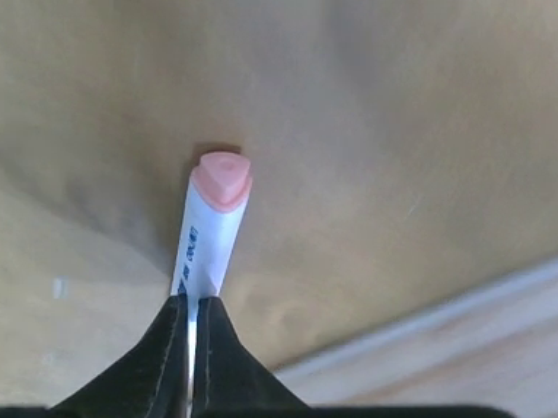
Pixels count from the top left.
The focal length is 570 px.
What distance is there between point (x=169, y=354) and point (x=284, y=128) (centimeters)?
5.2 centimeters

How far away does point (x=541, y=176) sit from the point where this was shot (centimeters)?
15.3 centimeters

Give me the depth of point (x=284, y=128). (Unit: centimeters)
12.0 centimeters

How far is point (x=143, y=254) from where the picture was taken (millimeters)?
143 millimeters

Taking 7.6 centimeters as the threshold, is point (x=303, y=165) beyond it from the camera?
yes

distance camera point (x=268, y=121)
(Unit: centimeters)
11.8 centimeters

